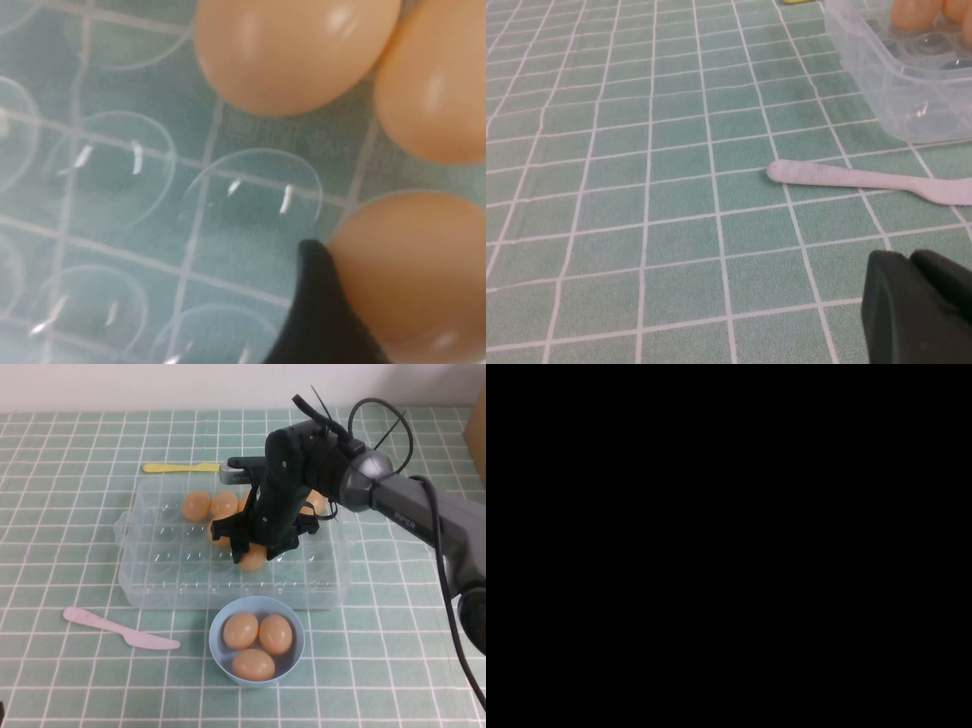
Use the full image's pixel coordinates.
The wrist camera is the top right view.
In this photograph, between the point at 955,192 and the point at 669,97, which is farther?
the point at 669,97

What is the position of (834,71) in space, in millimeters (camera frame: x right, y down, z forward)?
(97, -108, 434)

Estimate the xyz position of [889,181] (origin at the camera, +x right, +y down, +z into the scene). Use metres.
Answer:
(0.106, -0.003, 0.309)

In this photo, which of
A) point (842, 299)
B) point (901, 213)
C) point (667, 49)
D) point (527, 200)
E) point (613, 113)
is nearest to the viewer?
point (842, 299)

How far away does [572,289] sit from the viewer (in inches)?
10.94

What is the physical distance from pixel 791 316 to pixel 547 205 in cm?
19.8

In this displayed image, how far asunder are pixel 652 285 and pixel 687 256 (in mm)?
28

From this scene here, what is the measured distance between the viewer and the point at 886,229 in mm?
281

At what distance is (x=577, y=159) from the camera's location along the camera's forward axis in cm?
37.9

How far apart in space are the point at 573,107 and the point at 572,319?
241mm

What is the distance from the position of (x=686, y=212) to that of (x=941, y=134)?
7.43 inches

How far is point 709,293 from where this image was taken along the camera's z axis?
26.3cm

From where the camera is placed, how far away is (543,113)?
0.440 metres

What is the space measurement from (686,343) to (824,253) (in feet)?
0.312

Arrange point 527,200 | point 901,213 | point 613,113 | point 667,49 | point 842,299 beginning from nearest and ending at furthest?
point 842,299 < point 901,213 < point 527,200 < point 613,113 < point 667,49

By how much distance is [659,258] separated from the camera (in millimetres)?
287

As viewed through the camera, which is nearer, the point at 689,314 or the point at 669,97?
the point at 689,314

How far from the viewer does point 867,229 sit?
28.4 cm

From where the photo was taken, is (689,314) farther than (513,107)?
No

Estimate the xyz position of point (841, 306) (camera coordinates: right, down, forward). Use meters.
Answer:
(0.058, 0.064, 0.246)

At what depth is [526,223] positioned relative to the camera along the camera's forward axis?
1.078 feet

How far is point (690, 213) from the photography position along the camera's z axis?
31.4 centimetres

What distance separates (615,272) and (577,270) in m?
0.025
